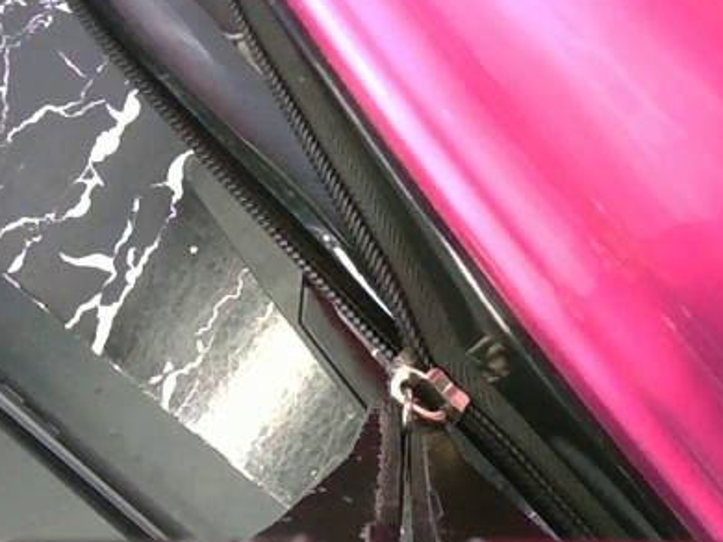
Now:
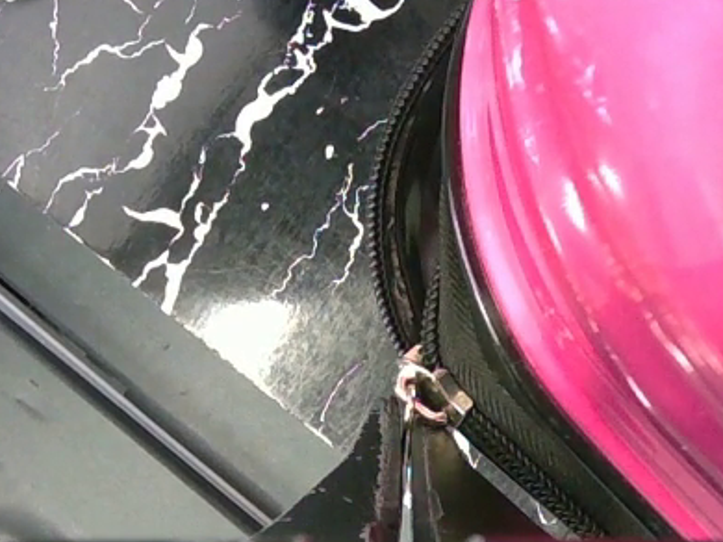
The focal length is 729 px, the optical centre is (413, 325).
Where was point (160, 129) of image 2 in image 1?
[97, 180]
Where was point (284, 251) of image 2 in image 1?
[211, 292]
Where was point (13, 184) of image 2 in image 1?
out of view
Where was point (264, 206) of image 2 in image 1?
[193, 250]
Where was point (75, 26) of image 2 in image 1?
[23, 90]
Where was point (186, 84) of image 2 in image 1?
[123, 139]
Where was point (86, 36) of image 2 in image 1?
[33, 98]
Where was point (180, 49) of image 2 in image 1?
[119, 107]
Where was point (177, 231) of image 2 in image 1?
[109, 274]
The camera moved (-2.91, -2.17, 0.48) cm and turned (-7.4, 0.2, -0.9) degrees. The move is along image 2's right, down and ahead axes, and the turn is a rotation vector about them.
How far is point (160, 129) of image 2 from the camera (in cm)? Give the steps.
Match in image 1: (97, 180)
Lens distortion: small
With the camera's turn undone = (97, 180) rotated by (7.4, -0.2, 0.9) degrees = (86, 73)
Shift in x = 86 − 160 = -74 px
Pixels from centre = 86 − 413 = -327 px
Depth = (focal length × move right − pixels from centre × move ahead) ÷ shift = (729 × (-2.91) − (-327) × 0.48) ÷ (-74) = (-2121.39 − (-156.96)) ÷ (-74) = -1964.43 ÷ (-74) = 26.5 cm
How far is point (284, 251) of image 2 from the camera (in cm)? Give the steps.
Match in image 1: (211, 292)
Lens distortion: small
With the camera's turn undone = (211, 292) rotated by (7.4, -0.2, 0.9) degrees = (207, 193)
Shift in x = 207 − 284 = -77 px
Pixels from centre = 207 − 413 = -206 px
Depth = (focal length × move right − pixels from centre × move ahead) ÷ shift = (729 × (-2.91) − (-206) × 0.48) ÷ (-77) = (-2121.39 − (-98.88)) ÷ (-77) = -2022.51 ÷ (-77) = 26.3 cm
